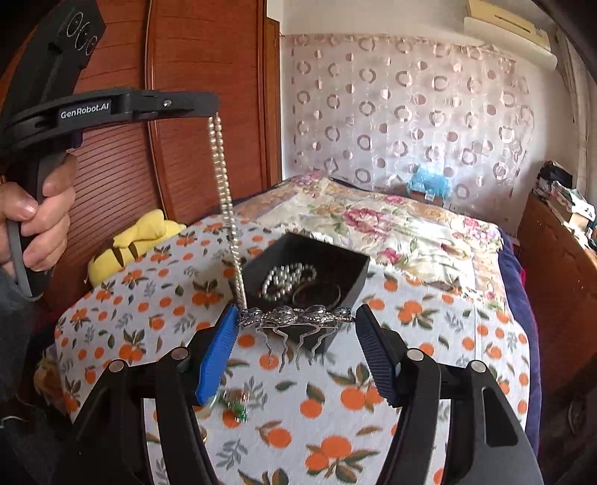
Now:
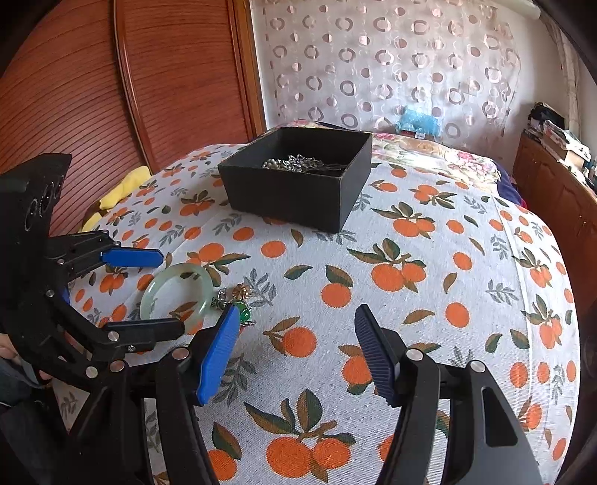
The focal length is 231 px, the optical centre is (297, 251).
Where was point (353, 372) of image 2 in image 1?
[313, 462]
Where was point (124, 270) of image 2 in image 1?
[142, 345]
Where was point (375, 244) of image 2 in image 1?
[350, 369]
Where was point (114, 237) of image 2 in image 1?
[130, 305]
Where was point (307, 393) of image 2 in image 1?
[280, 471]
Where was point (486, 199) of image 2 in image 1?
[467, 313]
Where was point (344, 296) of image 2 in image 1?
[316, 410]
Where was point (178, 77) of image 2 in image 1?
[201, 119]
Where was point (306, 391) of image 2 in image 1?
[279, 469]
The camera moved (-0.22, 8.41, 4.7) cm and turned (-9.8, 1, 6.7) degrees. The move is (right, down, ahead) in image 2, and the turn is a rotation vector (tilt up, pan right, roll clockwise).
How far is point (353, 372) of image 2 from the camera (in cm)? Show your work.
In image 1: (313, 462)
Lens distortion: too large to triangulate
Depth by eye ≈ 12.0 cm
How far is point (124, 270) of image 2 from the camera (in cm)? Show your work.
In image 1: (142, 345)
Lens distortion: too large to triangulate
Depth by eye ≈ 20.2 cm
